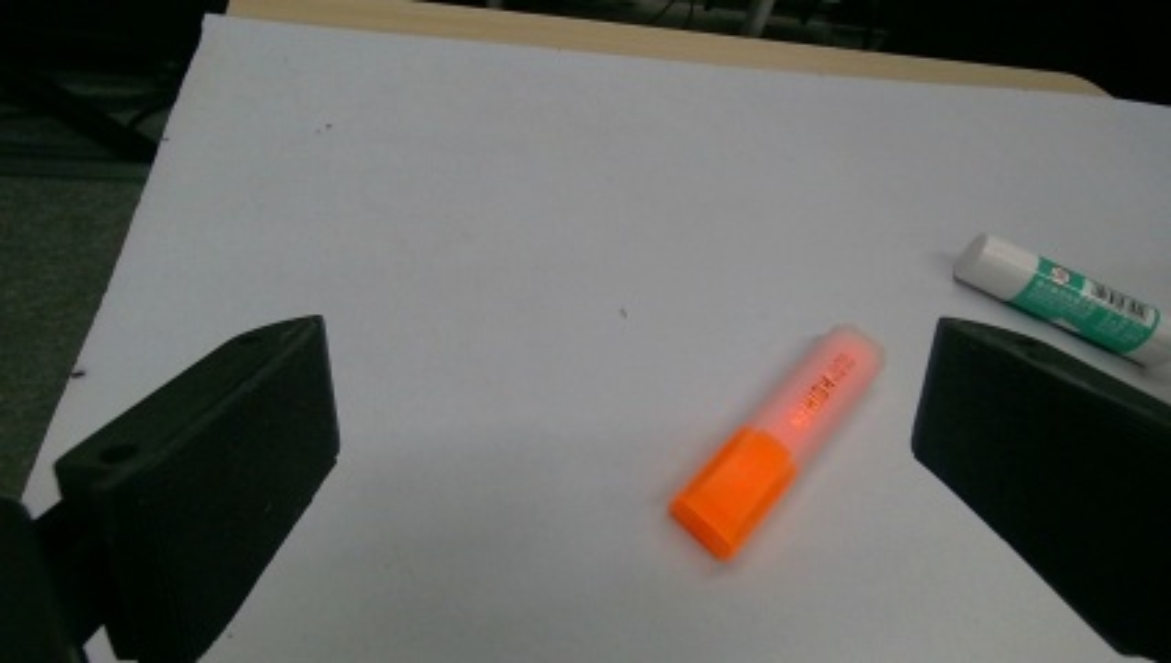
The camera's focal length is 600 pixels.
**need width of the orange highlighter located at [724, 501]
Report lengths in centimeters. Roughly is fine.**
That'd be about 2 centimeters.

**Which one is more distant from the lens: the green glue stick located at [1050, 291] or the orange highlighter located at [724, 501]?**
My answer is the green glue stick.

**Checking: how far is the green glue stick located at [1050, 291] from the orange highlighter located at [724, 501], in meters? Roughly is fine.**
Close to 0.22 meters.

